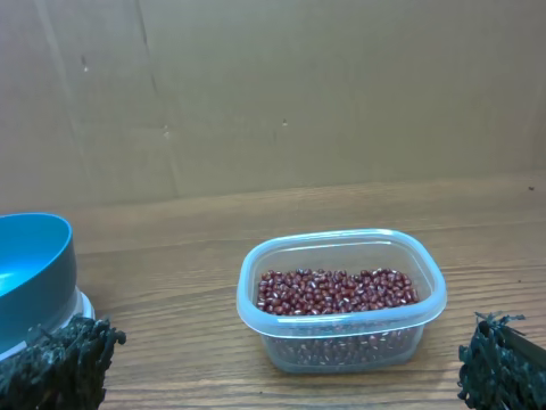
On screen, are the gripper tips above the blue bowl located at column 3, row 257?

no

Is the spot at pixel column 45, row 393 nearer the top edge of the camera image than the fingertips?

no

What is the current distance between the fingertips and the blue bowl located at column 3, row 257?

40.1 cm

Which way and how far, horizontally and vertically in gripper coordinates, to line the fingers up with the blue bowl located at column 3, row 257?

29.3 cm to the left, then 13.3 cm down

